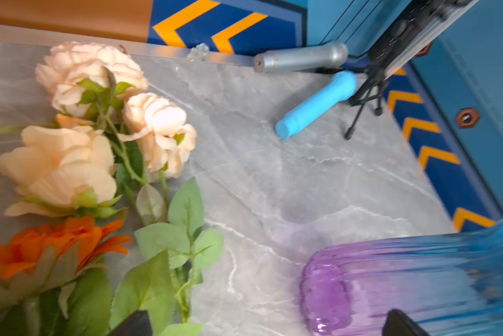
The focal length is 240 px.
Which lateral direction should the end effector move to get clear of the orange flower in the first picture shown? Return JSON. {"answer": "right"}
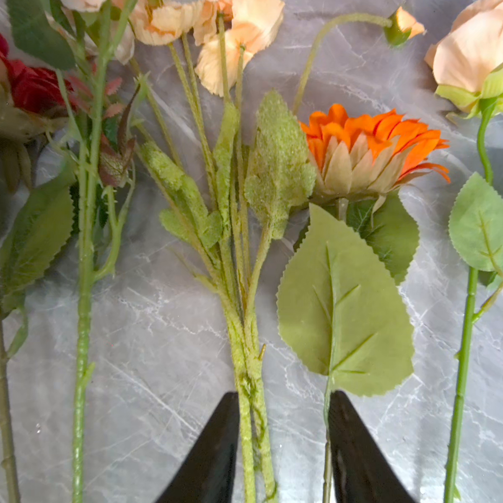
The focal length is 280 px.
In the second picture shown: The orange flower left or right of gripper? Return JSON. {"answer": "right"}
